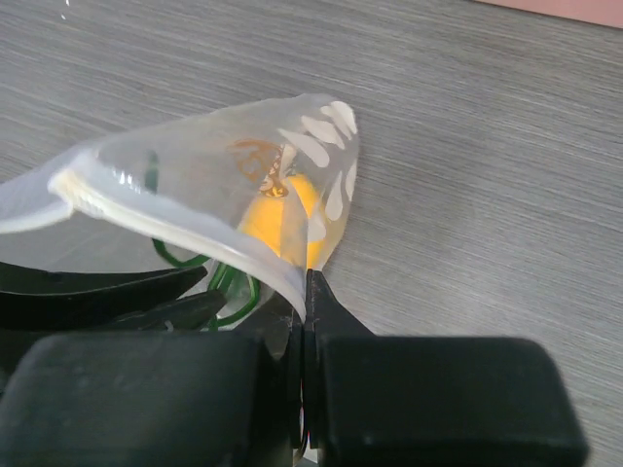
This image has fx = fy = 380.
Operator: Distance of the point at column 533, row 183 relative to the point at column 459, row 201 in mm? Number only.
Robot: 58
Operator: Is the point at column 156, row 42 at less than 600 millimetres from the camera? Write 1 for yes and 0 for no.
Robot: 1
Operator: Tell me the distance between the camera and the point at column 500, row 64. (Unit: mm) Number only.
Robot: 301
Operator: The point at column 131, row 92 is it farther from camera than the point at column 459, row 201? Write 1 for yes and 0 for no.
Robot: 1
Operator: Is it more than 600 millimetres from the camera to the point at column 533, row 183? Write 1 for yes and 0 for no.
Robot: 0
